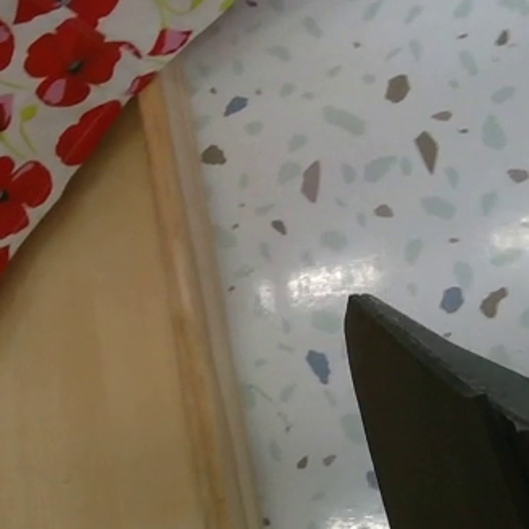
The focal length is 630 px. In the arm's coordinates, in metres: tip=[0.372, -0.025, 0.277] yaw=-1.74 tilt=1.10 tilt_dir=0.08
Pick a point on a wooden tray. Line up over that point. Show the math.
Wooden tray: pixel (102, 468)
Going straight down, the gripper lands at: (367, 319)
Offset right in the image ≈ -0.184 m
Offset up in the image ≈ -0.103 m
Image right, in the arm's axes = (cos(yaw), sin(yaw)) = (cos(-1.74), sin(-1.74)) = (-0.168, -0.986)
Image up, in the arm's axes = (-sin(yaw), cos(yaw)) = (0.986, -0.168)
Move = offset right · image right + offset up · image up = -0.184 · (-0.168, -0.986) + (-0.103) · (0.986, -0.168) = (-0.071, 0.199) m
Target = tip + move = (0.372, -0.025) + (-0.071, 0.199) = (0.301, 0.174) m
Distance to move = √((-0.071)² + 0.199²) = 0.211 m
Lined up to begin with (within 0.02 m)? 0.211 ≥ 0.02, so no
